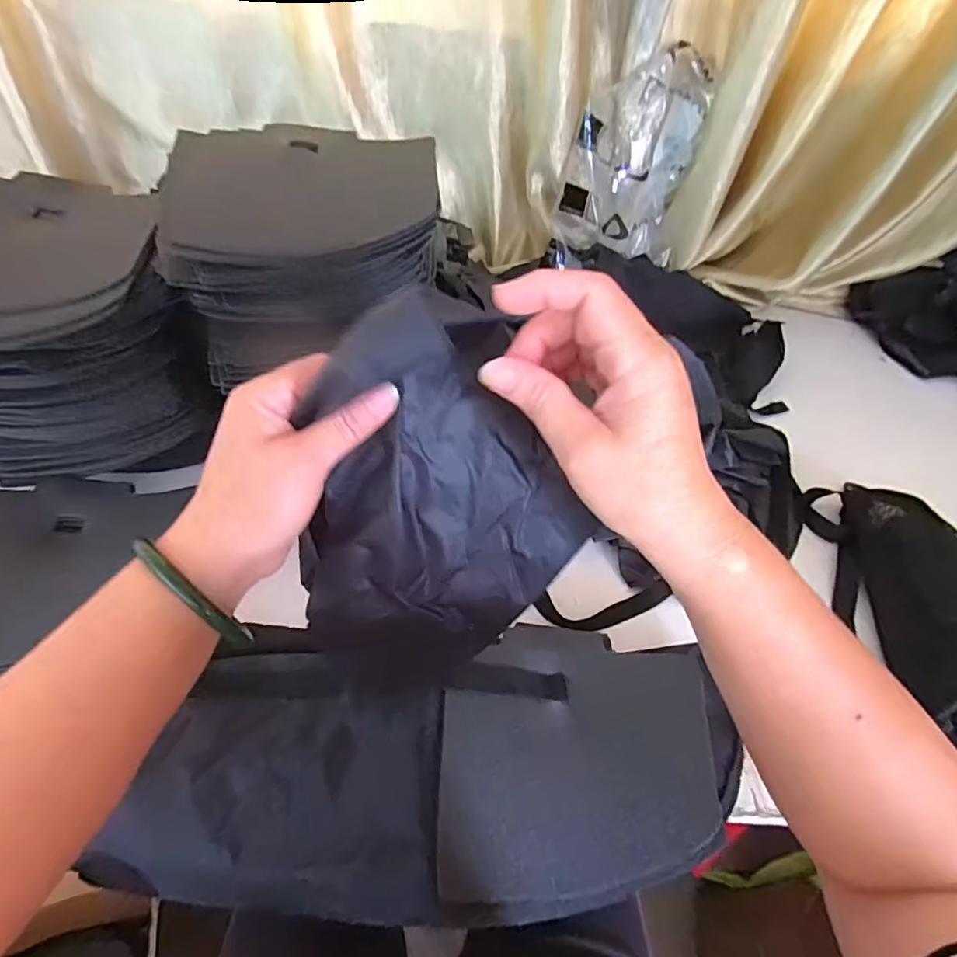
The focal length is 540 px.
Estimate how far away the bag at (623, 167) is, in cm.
82.5
